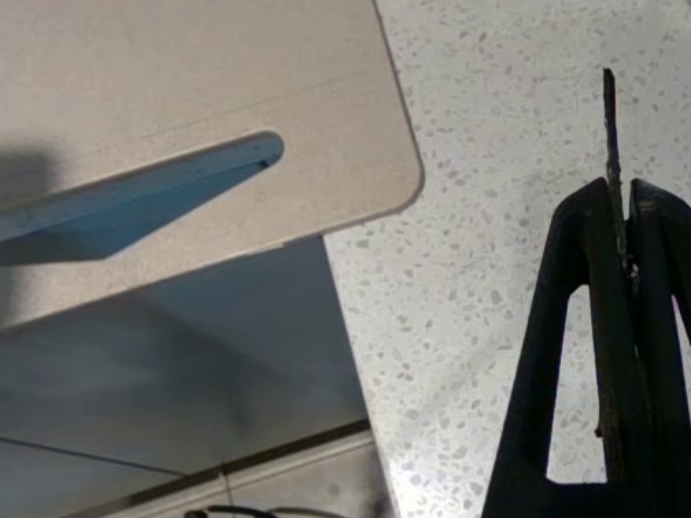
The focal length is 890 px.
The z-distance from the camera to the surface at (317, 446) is 114.1cm.
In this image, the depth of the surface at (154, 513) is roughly 116.7cm.
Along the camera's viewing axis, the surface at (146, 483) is 104.7cm out.
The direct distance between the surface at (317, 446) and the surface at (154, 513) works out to 21.1cm.
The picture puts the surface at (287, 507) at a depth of 112.2cm.
